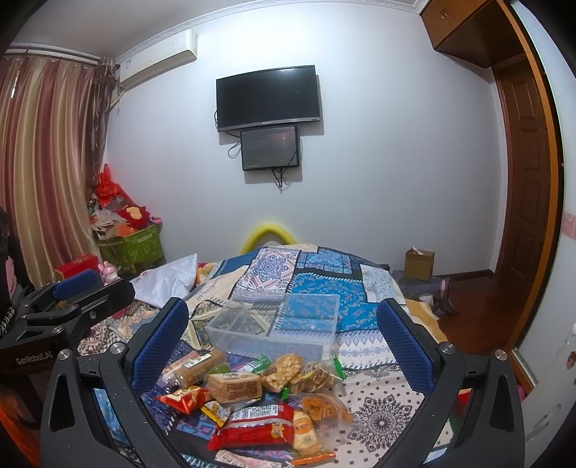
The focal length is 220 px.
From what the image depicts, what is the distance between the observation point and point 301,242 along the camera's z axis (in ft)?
5.453

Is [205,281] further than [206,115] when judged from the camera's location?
No

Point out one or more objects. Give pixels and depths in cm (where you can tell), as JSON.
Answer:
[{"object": "cardboard box", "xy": [418, 264], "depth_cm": 129.3}, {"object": "wooden door", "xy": [523, 201]}]

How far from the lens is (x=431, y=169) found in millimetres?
1393

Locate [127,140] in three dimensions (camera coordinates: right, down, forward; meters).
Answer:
(-1.520, -0.908, 1.583)

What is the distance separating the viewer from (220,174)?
62.74 inches

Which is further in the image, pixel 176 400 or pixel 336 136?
pixel 336 136

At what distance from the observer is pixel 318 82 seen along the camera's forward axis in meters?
1.330

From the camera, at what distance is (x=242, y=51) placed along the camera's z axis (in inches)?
51.49

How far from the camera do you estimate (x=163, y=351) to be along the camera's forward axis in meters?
0.076

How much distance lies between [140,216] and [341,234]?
63.56 inches

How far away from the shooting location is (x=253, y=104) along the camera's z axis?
1351 millimetres

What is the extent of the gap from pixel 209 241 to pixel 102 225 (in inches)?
36.14

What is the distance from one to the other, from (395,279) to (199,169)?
65.25 inches

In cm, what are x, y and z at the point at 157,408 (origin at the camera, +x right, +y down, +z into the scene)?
(-22.0, 29.8, 24.3)

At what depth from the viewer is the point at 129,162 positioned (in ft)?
5.368

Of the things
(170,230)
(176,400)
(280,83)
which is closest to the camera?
(176,400)

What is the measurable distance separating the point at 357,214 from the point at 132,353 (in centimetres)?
161.2
